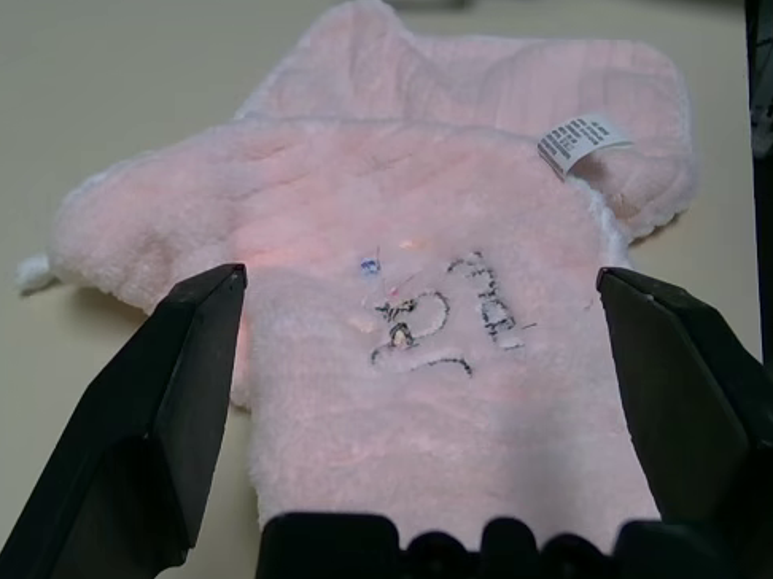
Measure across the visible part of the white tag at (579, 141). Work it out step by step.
Real span ~ 2.5 cm
Opposite edges: (546, 158), (612, 126)
Span in the image = sqrt((612 - 546)**2 + (158 - 126)**2) = 73 px
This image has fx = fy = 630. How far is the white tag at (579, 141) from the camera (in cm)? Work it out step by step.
Depth = focal length * real span / span in the image = 630 * 2.5 / 73 = 21.6 cm
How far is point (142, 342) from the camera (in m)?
0.090
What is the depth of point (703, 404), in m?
0.081
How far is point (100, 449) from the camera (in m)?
0.072
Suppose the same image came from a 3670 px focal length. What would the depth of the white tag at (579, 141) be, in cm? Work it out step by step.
Depth = focal length * real span / span in the image = 3670 * 2.5 / 73 = 125.7 cm
